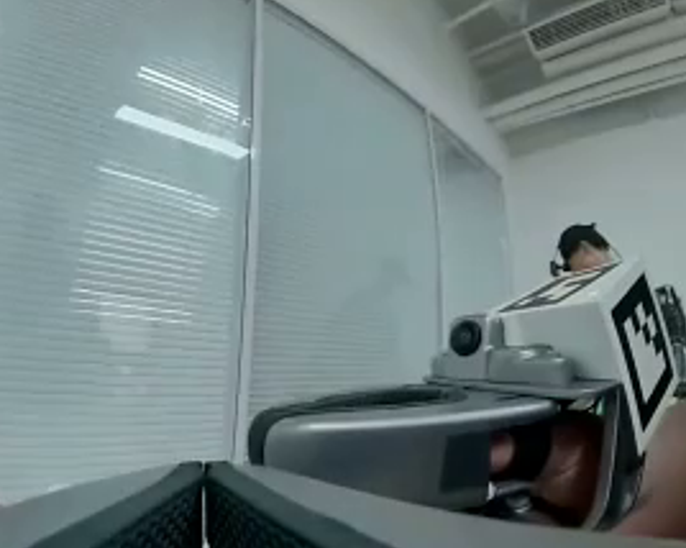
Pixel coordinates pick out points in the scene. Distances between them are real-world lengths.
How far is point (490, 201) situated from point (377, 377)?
1.63m

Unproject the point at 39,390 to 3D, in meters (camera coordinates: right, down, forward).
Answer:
(-0.583, 0.244, 0.588)

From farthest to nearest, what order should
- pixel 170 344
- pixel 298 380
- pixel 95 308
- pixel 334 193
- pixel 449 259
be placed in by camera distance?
pixel 449 259
pixel 334 193
pixel 298 380
pixel 170 344
pixel 95 308

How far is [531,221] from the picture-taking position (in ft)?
9.12

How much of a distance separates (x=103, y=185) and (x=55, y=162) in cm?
12.2

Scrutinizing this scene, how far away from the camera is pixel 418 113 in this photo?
6.339 ft

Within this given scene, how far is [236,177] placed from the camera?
1025mm

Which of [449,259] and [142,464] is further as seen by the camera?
[449,259]

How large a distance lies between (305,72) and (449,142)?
3.651 ft

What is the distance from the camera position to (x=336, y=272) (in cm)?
129.3

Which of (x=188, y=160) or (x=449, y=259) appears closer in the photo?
(x=188, y=160)

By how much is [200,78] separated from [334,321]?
2.763 feet

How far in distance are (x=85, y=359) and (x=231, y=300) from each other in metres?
0.40

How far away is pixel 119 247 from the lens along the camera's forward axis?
0.75m

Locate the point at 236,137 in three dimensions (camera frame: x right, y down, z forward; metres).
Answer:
(-0.284, -0.395, 1.041)

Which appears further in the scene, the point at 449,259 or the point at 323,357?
the point at 449,259

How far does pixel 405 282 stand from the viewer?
162.4 centimetres

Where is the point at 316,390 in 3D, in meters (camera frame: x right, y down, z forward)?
(-0.071, 0.354, 1.171)

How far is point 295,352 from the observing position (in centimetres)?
111.8

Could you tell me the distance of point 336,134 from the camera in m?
1.39

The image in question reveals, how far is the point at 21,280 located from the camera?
578 millimetres

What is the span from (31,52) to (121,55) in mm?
230

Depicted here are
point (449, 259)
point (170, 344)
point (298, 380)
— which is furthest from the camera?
point (449, 259)
